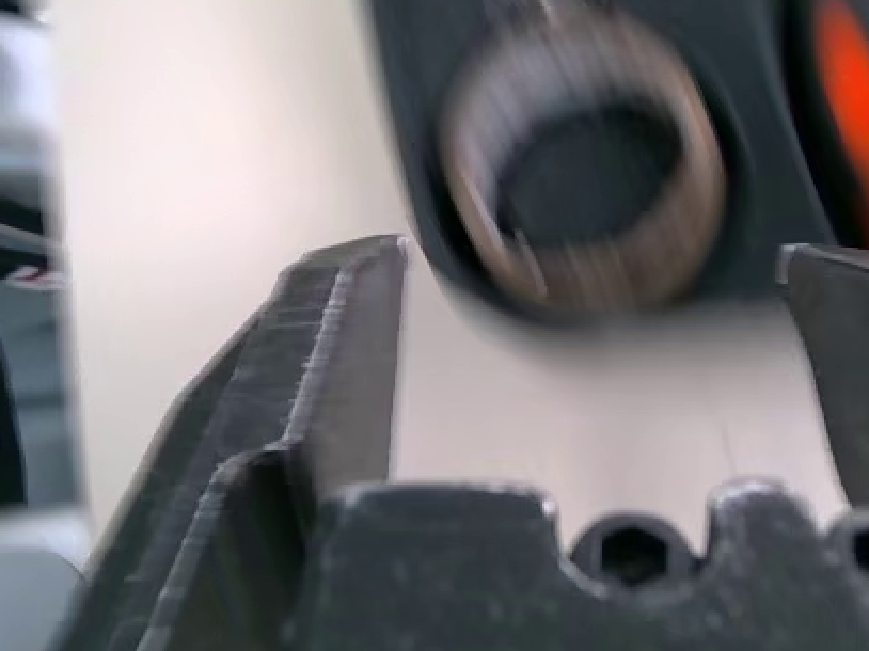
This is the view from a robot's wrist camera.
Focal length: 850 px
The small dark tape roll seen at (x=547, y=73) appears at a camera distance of 17 cm.
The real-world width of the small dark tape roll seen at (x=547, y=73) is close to 5 cm.
